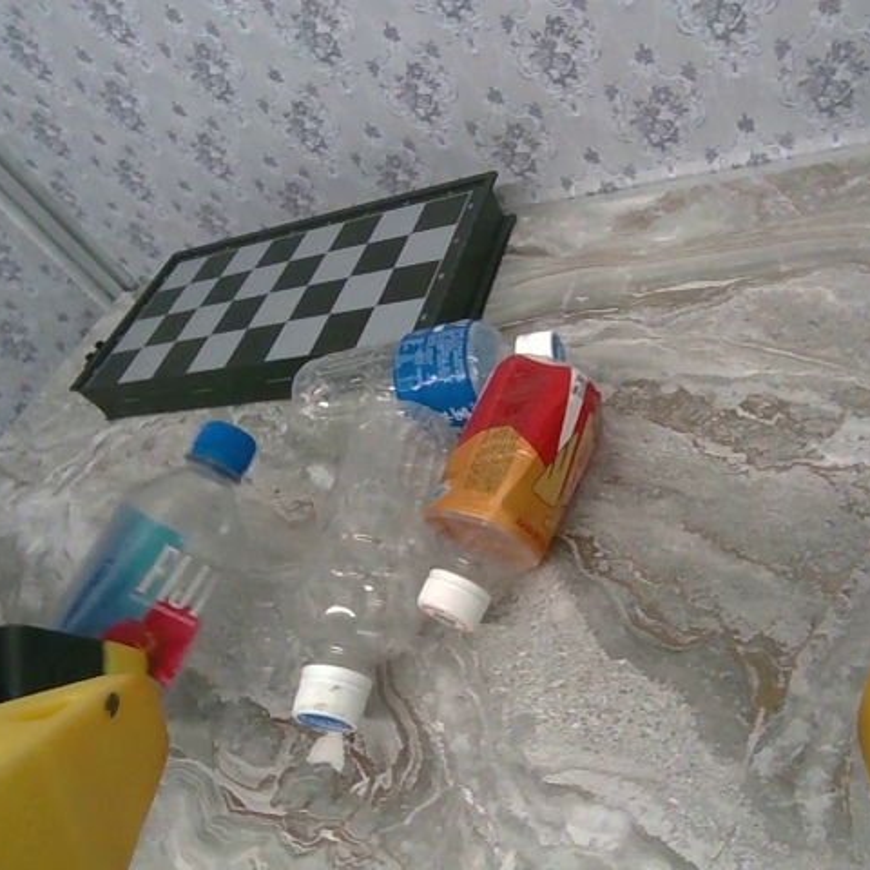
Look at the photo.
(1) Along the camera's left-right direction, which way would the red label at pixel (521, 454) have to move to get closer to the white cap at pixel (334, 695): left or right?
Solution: left
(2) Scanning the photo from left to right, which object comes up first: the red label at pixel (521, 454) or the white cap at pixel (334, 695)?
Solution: the white cap
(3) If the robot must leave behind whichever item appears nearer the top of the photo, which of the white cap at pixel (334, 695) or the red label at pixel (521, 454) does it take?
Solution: the white cap
